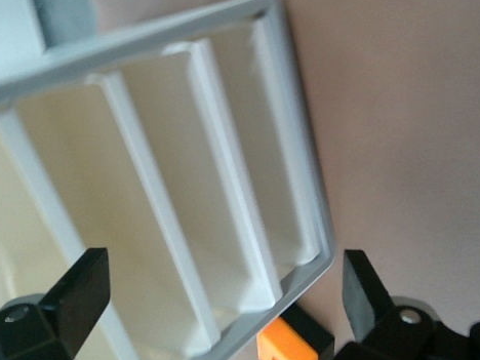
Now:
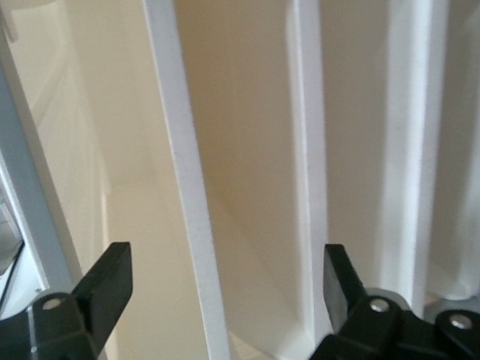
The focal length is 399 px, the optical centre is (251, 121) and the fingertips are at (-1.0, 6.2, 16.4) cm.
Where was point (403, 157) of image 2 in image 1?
[228, 174]
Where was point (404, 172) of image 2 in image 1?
[231, 184]
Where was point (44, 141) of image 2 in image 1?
out of view
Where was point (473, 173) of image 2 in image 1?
[287, 162]
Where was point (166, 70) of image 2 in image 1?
[29, 166]
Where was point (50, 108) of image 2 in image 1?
out of view
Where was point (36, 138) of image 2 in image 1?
out of view
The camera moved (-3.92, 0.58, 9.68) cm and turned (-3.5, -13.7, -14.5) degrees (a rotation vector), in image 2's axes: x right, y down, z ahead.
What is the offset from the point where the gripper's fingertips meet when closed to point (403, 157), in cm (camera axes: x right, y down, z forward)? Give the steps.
In image 1: (228, 174)
Lens distortion: small
Without the rotation = (228, 174) rotated by (3.5, 13.7, 14.5) degrees = (313, 155)
Disparity in x = 313 - 403 = -90 px
Pixels from centre = 313 - 251 = 62 px
Depth = (focal length × move right - pixels from centre × move ahead) / disparity = (399 × (-3.92) - 62 × 9.68) / (-90) = (-1564.08 - 600.16) / (-90) = -2164.24 / (-90) = 24.0 cm
Right of the camera = (x - centre x) × depth / focal length = (403 - 251) × 24.0 / 399 = 9.1 cm
Down from the camera = (y - centre y) × depth / focal length = (157 - 121) × 24.0 / 399 = 2.2 cm
Offset = (right, down, depth) - fingertips = (9.1, 2.2, 24.0) - (-1.0, 6.2, 16.4) = (10.1, -4.0, 7.6) cm
Between the fingers? no
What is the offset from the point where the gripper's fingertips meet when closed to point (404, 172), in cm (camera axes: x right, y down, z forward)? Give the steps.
In image 1: (231, 184)
Lens distortion: small
Without the rotation = (231, 184) rotated by (3.5, 13.7, 14.5) degrees = (314, 165)
Disparity in x = 314 - 404 = -90 px
Pixels from centre = 314 - 251 = 63 px
Depth = (focal length × move right - pixels from centre × move ahead) / disparity = (399 × (-3.92) - 63 × 9.68) / (-90) = (-1564.08 - 609.84) / (-90) = -2173.92 / (-90) = 24.2 cm
Right of the camera = (x - centre x) × depth / focal length = (404 - 251) × 24.2 / 399 = 9.3 cm
Down from the camera = (y - centre y) × depth / focal length = (172 - 121) × 24.2 / 399 = 3.1 cm
Offset = (right, down, depth) - fingertips = (9.3, 3.1, 24.2) - (-1.0, 6.2, 16.4) = (10.3, -3.1, 7.8) cm
Between the fingers? no
